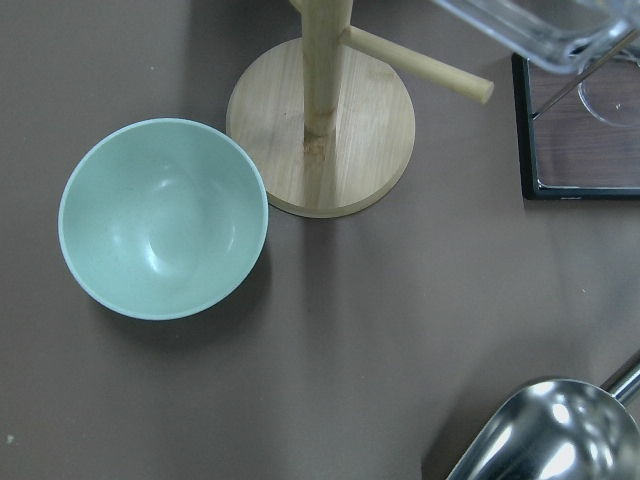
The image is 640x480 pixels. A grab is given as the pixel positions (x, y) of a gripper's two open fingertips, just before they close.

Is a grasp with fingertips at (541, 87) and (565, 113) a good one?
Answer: Yes

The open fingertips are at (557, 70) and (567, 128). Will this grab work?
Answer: Yes

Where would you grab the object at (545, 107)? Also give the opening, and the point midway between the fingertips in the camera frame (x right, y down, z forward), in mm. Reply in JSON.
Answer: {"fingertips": [[539, 90], [562, 114]], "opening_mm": 26, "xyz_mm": [184, -109, 370]}

